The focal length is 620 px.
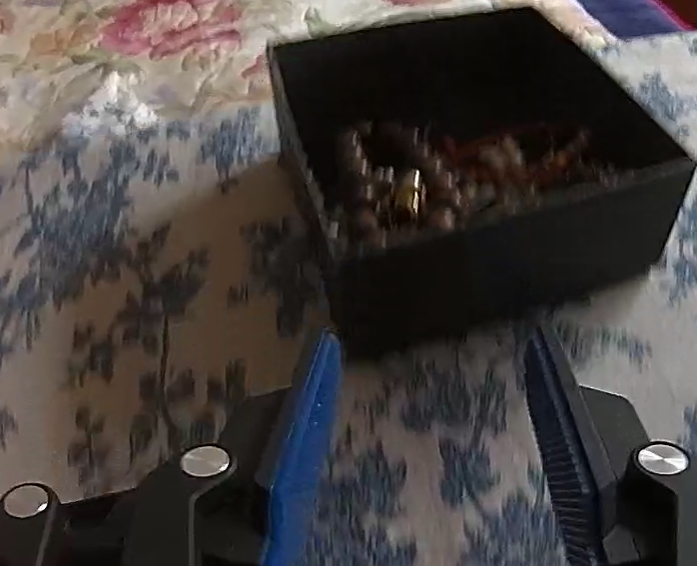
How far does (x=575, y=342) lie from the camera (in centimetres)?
20.5

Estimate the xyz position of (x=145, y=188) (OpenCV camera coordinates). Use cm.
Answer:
(-9.7, -4.2, 27.7)

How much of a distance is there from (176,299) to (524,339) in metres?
0.131

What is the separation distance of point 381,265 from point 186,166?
15.1 centimetres

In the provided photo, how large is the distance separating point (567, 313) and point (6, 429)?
21.1 cm

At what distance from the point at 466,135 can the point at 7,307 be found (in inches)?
8.59

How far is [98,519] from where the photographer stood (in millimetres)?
77

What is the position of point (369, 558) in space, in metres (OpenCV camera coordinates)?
(0.004, 0.080, 0.166)

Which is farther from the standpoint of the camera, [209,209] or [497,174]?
[209,209]

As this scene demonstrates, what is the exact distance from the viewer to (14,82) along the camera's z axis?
0.896m

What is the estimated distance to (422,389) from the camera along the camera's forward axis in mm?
201

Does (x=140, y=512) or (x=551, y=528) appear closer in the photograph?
(x=140, y=512)

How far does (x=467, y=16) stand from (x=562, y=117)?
0.205ft

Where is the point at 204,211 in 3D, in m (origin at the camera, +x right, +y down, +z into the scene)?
(-0.064, -0.030, 0.264)

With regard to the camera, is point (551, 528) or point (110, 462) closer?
point (551, 528)

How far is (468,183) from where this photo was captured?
9.39 inches

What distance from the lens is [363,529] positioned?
0.564 ft

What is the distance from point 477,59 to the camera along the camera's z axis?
0.863ft

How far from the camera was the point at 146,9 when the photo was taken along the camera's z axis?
1.047 meters

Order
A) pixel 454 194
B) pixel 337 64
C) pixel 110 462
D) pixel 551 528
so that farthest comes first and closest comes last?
pixel 337 64 → pixel 454 194 → pixel 110 462 → pixel 551 528

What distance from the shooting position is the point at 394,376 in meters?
0.205

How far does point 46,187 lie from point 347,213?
16.2 cm

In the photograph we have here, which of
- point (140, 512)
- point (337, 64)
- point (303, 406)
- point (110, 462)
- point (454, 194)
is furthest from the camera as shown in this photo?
point (337, 64)
